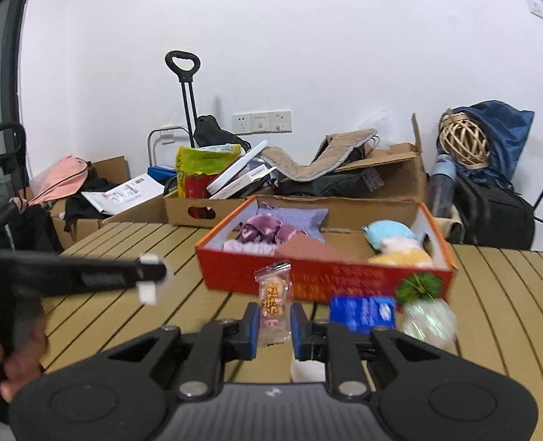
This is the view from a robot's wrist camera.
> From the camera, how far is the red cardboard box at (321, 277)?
about 30.6 centimetres
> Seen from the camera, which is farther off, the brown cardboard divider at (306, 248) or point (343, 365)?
the brown cardboard divider at (306, 248)
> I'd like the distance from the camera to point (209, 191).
about 58.9 centimetres
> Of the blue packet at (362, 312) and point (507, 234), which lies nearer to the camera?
the blue packet at (362, 312)
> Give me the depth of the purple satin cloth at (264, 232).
about 44.5 centimetres
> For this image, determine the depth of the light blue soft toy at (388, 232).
about 41.2 centimetres
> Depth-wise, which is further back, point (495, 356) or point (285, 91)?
point (285, 91)
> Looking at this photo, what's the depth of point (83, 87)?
about 129.6 centimetres
